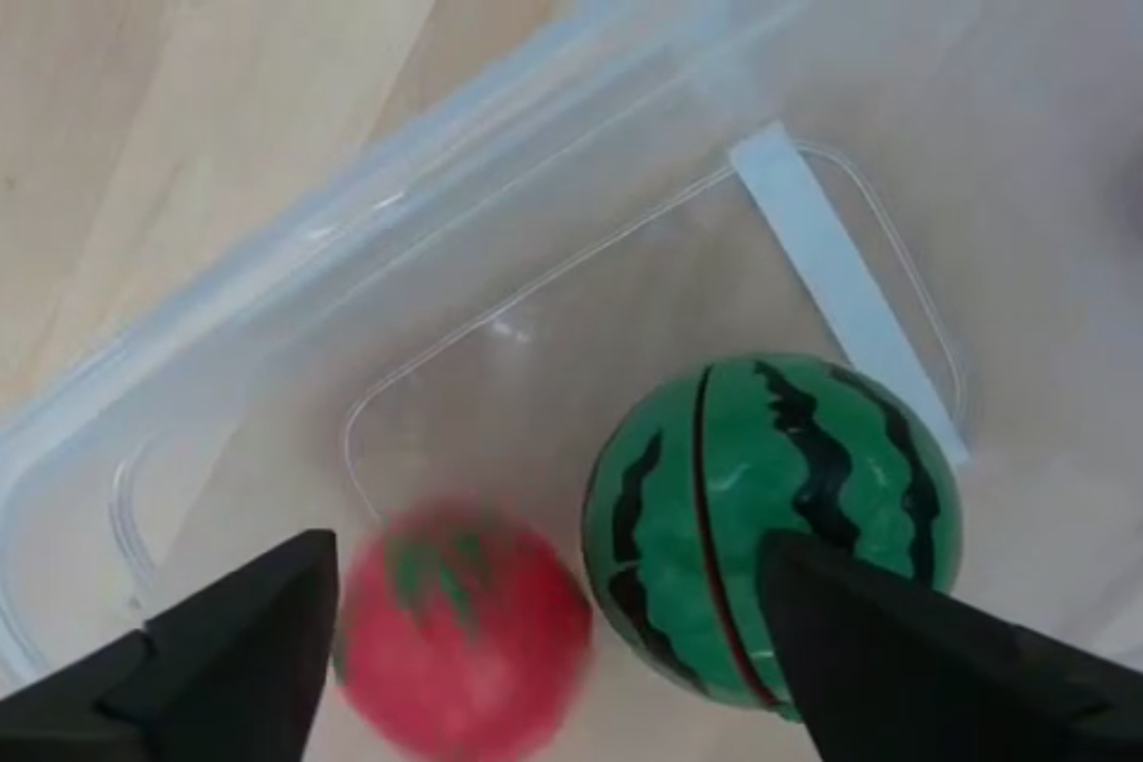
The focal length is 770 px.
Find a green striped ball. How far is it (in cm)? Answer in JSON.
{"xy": [775, 525], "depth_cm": 10.9}
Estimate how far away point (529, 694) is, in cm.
12.4
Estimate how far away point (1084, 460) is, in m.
0.163
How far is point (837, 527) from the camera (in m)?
0.107
